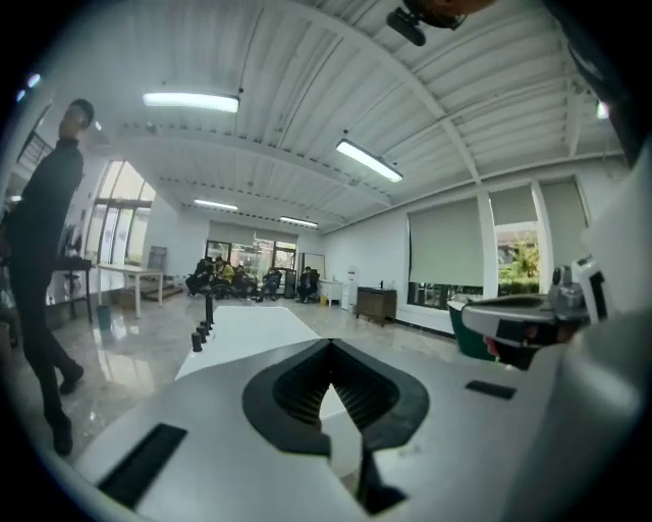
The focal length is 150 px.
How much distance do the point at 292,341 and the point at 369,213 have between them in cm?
402.2

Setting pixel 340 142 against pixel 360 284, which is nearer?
pixel 340 142

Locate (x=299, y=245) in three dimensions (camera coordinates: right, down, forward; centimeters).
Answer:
(-105.6, -57.4, 544.1)

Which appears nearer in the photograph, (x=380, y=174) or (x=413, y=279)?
(x=380, y=174)

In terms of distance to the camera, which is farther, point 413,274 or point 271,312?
point 413,274

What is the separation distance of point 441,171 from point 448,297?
2.419 meters

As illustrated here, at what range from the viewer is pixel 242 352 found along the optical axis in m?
0.671

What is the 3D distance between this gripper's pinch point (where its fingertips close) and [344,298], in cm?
471.5

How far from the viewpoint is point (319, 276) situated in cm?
555.4

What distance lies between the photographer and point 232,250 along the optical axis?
14.846 feet

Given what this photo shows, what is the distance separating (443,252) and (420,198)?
4.103 ft

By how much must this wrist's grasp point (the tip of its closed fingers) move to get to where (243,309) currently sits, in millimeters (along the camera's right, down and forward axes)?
(-925, 472, 1399)

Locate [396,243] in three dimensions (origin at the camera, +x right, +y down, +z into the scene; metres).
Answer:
(1.699, -0.448, 3.620)

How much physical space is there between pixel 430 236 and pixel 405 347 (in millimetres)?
2352

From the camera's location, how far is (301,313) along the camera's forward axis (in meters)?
3.793

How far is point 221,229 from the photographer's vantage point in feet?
14.340

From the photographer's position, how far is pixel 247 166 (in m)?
2.587

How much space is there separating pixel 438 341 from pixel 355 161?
347.3 centimetres

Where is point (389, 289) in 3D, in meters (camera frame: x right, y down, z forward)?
(1.475, 0.673, 3.525)

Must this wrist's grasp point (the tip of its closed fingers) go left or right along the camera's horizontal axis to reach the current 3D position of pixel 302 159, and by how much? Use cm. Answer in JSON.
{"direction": "left", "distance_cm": 46.3}

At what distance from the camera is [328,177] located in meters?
2.623

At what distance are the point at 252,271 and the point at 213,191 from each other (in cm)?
271.2

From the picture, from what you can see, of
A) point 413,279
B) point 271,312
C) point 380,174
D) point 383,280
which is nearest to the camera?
point 271,312

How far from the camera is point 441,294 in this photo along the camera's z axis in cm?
269.2

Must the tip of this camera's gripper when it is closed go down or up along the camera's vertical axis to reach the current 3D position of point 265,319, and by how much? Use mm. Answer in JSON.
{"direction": "down", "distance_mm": 475}

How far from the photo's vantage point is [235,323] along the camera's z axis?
1060 millimetres

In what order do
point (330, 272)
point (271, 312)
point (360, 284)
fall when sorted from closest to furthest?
point (271, 312), point (360, 284), point (330, 272)
